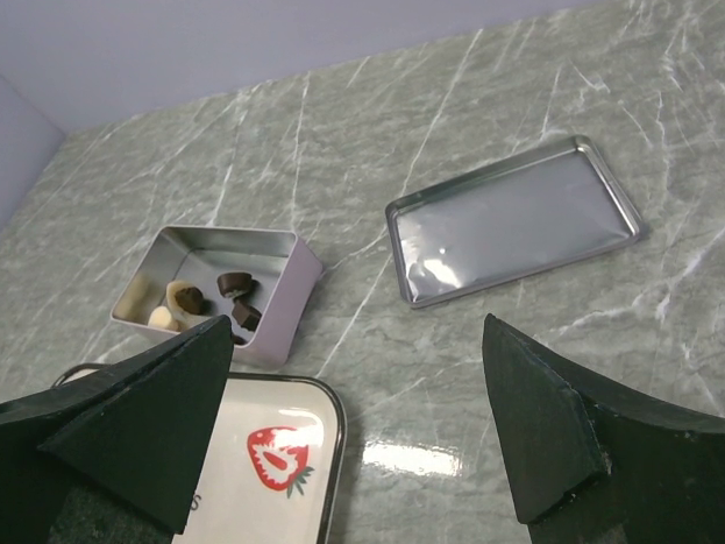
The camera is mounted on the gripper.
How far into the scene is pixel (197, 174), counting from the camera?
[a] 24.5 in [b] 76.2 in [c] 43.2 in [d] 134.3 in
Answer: [a]
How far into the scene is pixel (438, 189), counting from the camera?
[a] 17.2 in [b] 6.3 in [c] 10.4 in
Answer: [a]
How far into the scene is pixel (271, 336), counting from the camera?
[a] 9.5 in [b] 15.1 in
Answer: [b]
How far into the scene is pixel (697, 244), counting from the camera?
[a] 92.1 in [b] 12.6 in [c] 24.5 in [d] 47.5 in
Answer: [b]
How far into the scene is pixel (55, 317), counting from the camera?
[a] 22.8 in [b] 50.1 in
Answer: [a]
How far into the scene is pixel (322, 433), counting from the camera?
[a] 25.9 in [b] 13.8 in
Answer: [b]
